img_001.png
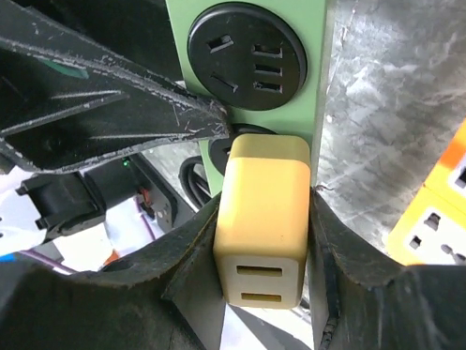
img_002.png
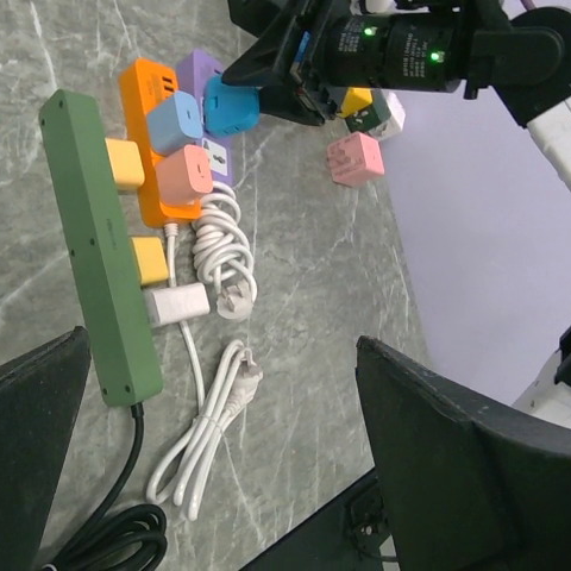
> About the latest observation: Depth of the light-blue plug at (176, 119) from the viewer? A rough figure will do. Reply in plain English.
About 0.40 m from the camera.
